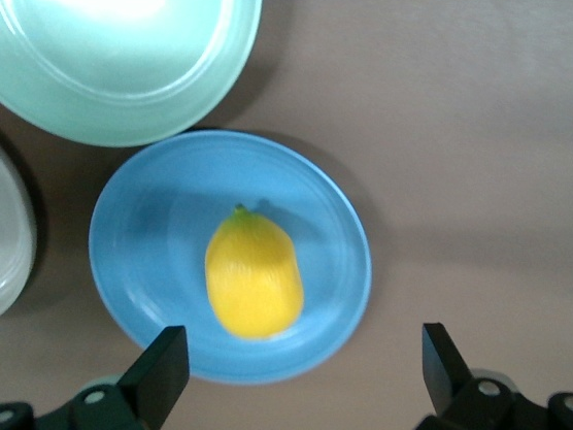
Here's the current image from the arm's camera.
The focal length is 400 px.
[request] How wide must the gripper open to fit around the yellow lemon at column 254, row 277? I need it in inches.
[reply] 2.2in
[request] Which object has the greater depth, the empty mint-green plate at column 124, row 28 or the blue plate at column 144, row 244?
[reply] The blue plate
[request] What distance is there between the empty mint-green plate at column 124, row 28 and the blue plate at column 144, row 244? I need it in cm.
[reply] 14.8cm
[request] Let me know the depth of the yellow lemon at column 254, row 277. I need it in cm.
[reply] 23.3cm
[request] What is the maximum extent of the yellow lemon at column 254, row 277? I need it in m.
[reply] 0.086m
